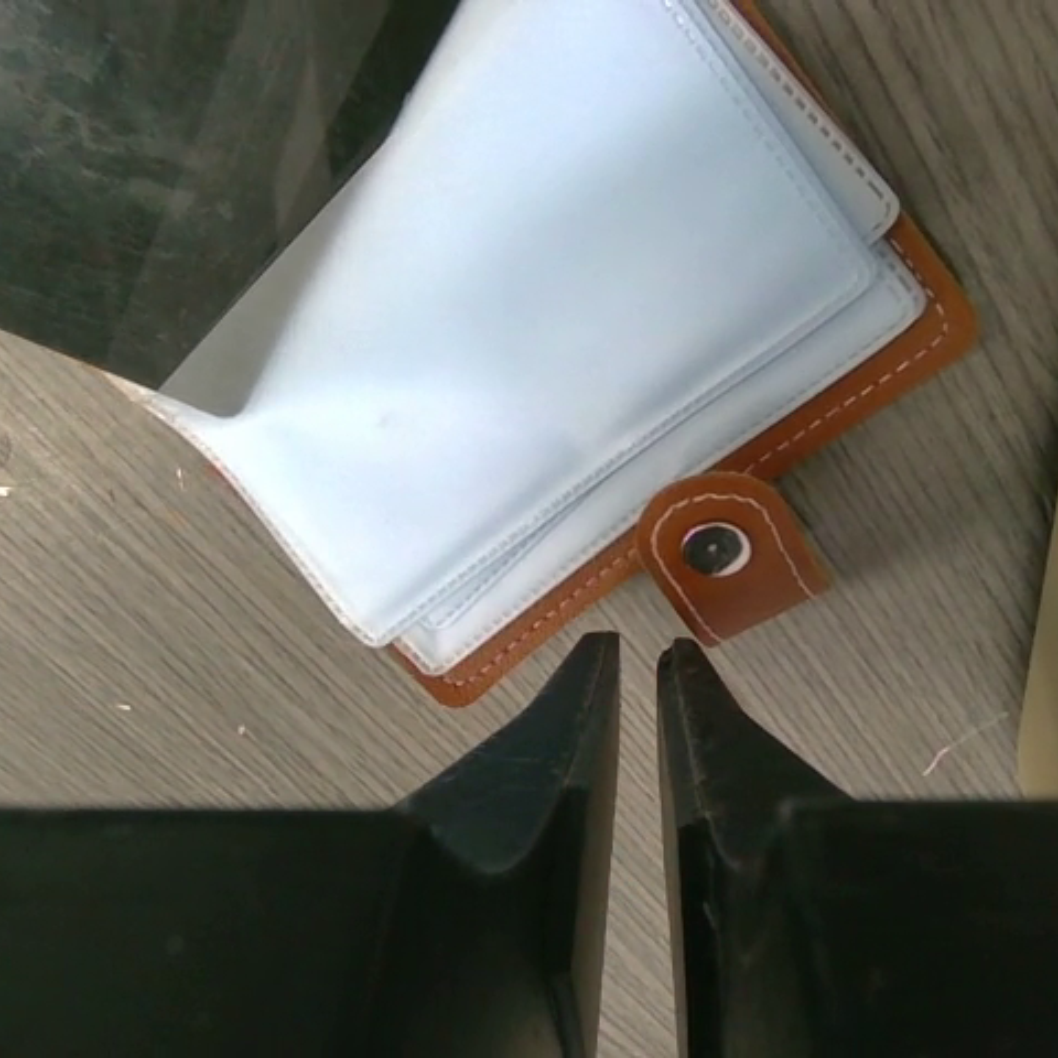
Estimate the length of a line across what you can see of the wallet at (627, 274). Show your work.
Real size ≈ 9.8 cm
Opposite edges: (315, 589), (809, 92)
Size in pixels = √((809 − 315)² + (589 − 92)²) = 701 px
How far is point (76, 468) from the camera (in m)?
0.157
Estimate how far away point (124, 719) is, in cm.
18.8
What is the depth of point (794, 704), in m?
0.172
